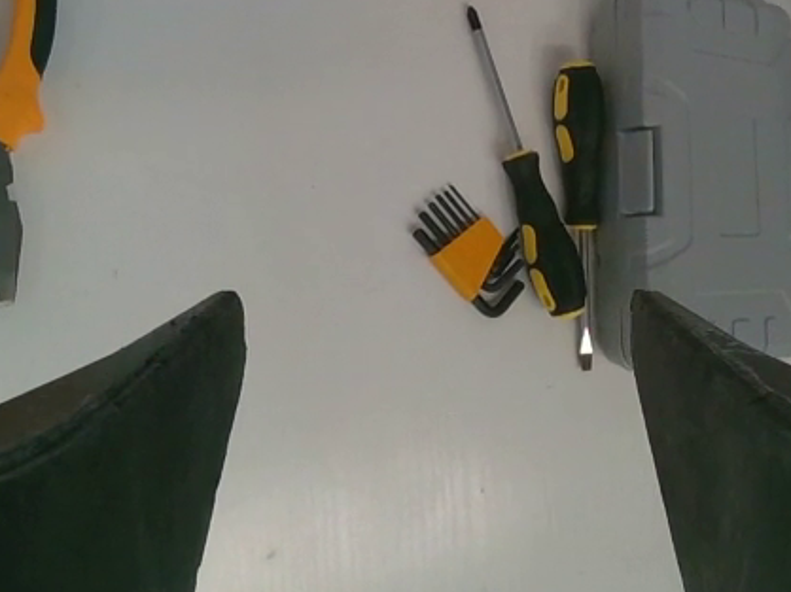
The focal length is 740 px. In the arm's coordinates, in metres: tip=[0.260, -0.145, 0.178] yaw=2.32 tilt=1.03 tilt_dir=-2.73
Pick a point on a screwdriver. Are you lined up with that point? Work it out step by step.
Screwdriver: pixel (547, 248)
Going straight down, the gripper lands at: (238, 294)
Error right in the image ≈ 0.142 m
Error up in the image ≈ 0.019 m
Image right, in the arm's axes = (cos(yaw), sin(yaw)) = (cos(2.32), sin(2.32)) = (-0.681, 0.732)
Image up, in the arm's axes = (-sin(yaw), cos(yaw)) = (-0.732, -0.681)
Move = error right × image right + error up × image up = 0.142 × (-0.681, 0.732) + 0.019 × (-0.732, -0.681) = (-0.111, 0.091) m
Goal = tip + move = (0.260, -0.145) + (-0.111, 0.091) = (0.149, -0.054) m
Distance to move = √((-0.111)² + 0.091²) = 0.144 m
Lined up (within 0.02 m)? 0.144 ≥ 0.02, so no
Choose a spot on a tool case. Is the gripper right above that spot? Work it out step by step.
Tool case: pixel (699, 222)
Going straight down, the gripper lands at: (238, 294)
Error right in the image ≈ 0.213 m
Error up in the image ≈ 0.031 m
Image right, in the arm's axes = (cos(yaw), sin(yaw)) = (cos(2.32), sin(2.32)) = (-0.681, 0.732)
Image up, in the arm's axes = (-sin(yaw), cos(yaw)) = (-0.732, -0.681)
Move = error right × image right + error up × image up = 0.213 × (-0.681, 0.732) + 0.031 × (-0.732, -0.681) = (-0.168, 0.135) m
Goal = tip + move = (0.260, -0.145) + (-0.168, 0.135) = (0.092, -0.010) m
Distance to move = √((-0.168)² + 0.135²) = 0.216 m
Lined up (within 0.02 m)? 0.216 ≥ 0.02, so no
